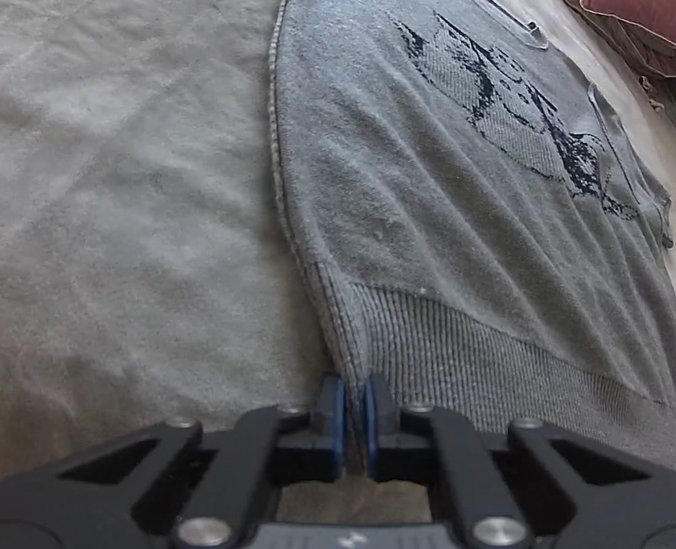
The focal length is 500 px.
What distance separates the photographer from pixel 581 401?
9.26 inches

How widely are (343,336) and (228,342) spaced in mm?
37

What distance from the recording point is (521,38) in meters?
0.49

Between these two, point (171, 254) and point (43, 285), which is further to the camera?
point (171, 254)

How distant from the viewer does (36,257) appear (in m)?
0.12

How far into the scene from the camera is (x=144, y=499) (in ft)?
0.22

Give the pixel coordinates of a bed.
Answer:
[40,114]

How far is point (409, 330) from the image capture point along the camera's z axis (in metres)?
0.18

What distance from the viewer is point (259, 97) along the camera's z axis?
0.684ft

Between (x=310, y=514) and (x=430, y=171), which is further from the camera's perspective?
(x=430, y=171)

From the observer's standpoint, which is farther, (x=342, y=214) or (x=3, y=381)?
(x=342, y=214)

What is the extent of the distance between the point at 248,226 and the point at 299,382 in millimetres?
57

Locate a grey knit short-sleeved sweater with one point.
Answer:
(443, 167)

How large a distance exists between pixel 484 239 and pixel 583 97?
0.41m

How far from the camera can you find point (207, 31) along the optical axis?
0.682 ft

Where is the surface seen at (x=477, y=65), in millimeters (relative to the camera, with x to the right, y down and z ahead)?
(109, -164, 362)

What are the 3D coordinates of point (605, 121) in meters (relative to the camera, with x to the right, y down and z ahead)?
(0.333, -0.190, 0.545)

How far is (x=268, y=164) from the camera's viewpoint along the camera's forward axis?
0.636 ft

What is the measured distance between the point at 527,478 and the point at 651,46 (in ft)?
4.17
